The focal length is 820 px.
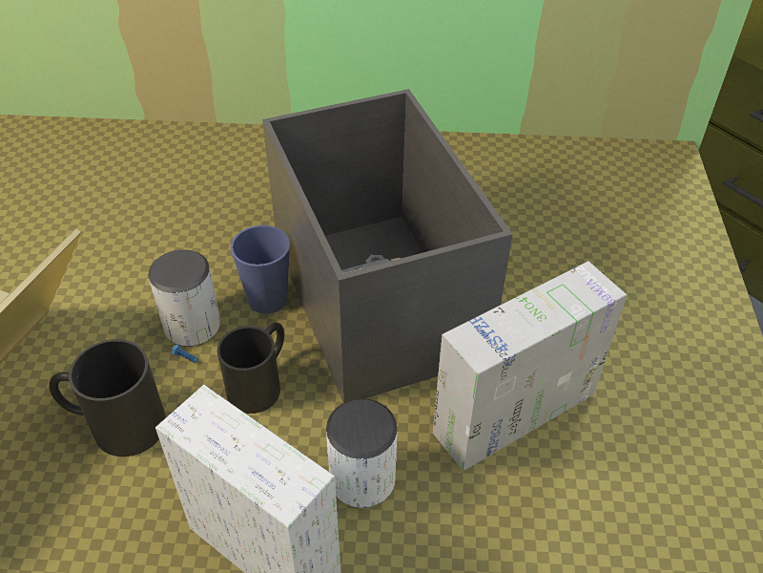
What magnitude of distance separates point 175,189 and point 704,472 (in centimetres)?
85.3

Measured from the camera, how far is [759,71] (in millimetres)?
1531

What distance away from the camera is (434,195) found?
1.073 metres

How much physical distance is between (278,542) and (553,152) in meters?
0.859

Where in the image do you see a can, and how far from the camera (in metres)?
[185,297], 0.991 metres

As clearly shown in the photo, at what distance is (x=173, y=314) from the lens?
1012 millimetres

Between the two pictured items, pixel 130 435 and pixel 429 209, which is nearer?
pixel 130 435

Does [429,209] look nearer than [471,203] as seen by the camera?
No

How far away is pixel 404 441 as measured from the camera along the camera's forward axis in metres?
0.965

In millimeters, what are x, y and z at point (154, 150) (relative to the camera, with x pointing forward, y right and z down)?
(1345, -373, -224)

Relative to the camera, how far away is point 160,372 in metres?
1.031

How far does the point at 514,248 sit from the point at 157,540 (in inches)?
24.70

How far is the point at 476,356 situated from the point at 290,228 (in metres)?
0.339

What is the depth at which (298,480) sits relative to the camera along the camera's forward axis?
0.708 meters

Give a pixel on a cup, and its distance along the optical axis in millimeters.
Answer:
[264,277], 1038 millimeters

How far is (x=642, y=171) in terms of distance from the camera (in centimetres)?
131.7

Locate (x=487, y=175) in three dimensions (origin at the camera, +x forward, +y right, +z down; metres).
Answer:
(1.307, 0.170, -0.178)

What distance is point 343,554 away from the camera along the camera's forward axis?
868 millimetres

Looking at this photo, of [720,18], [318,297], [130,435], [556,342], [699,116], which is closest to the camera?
[556,342]
